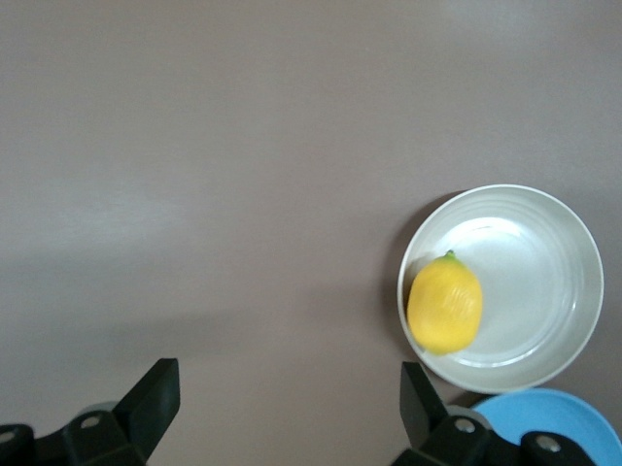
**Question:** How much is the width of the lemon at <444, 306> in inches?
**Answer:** 2.9

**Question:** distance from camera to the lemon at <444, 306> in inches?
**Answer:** 12.2

